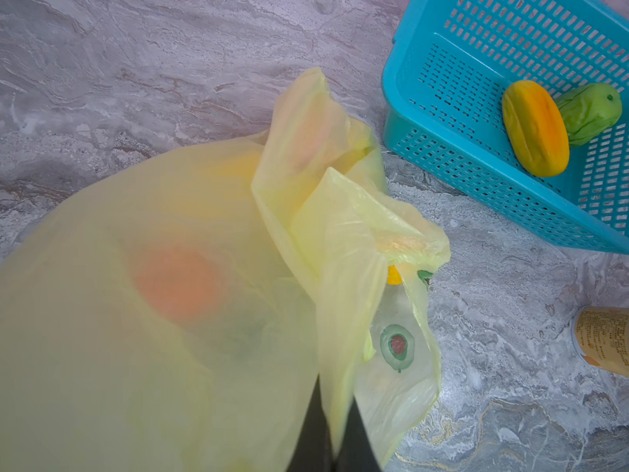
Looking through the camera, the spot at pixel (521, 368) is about 30.7 centimeters away.
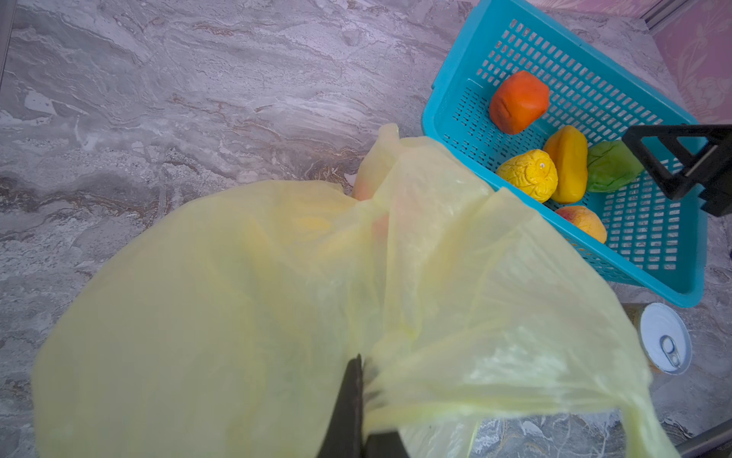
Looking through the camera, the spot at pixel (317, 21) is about 39.2 centimeters away.
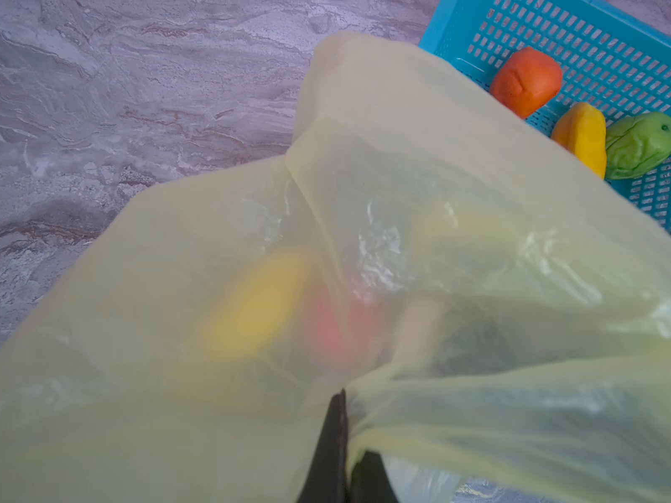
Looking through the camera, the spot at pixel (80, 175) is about 30.7 centimeters away.
